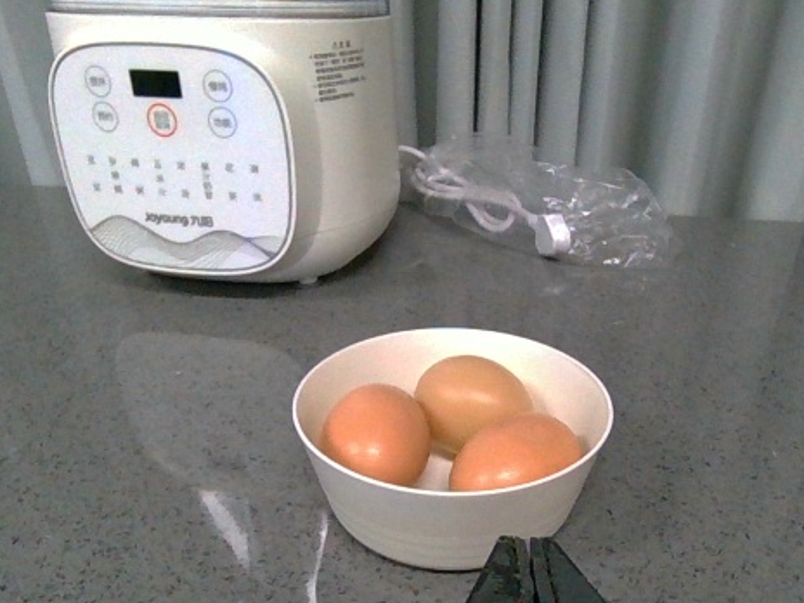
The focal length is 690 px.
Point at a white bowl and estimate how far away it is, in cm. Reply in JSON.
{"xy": [423, 524], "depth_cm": 22.5}
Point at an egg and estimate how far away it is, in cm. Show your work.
Location: (376, 428)
Opposite edges: (333, 408), (428, 455)
Apparent size = √((428 − 333)² + (455 − 408)²) = 106 px
Actual size ≈ 4.1 cm
Depth = focal length × actual size ÷ apparent size = 690 × 4.1 ÷ 106 = 26.7 cm
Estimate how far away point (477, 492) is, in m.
0.214
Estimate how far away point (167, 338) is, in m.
0.411
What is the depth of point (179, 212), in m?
0.422
